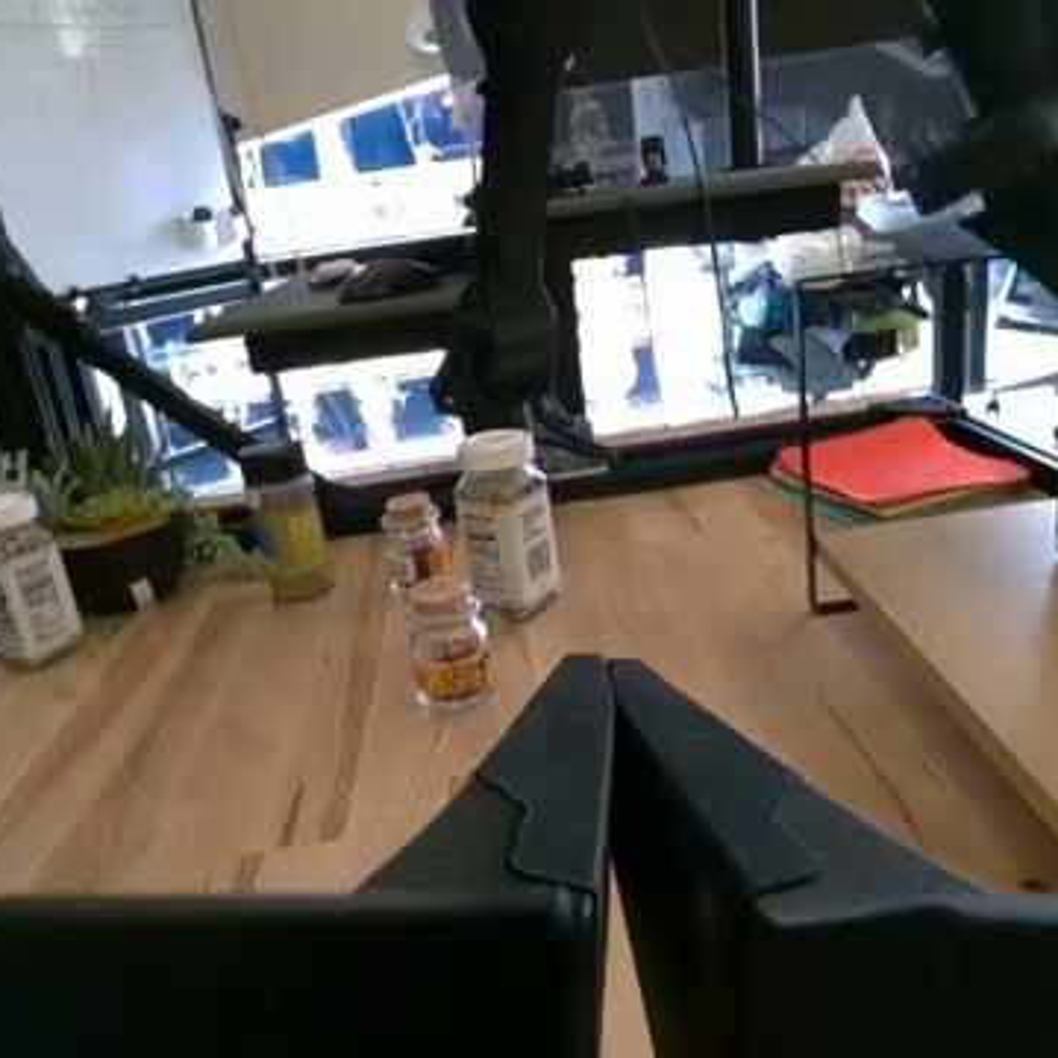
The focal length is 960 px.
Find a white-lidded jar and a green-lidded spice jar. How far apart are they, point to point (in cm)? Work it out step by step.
White-lidded jar: at (13, 568), depth ~ 58.4 cm
Green-lidded spice jar: at (280, 486), depth ~ 64.3 cm
Difference across the image ~ 16.0 cm
Depth difference = 64.3 - 58.4 = 5.9 cm
Total distance = sqrt(difference across the image**2 + depth difference**2) = sqrt(16.0**2 + 5.9**2) = 17.1 cm
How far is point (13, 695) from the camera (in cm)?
57.6
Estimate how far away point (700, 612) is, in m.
0.550
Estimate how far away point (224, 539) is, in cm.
72.8
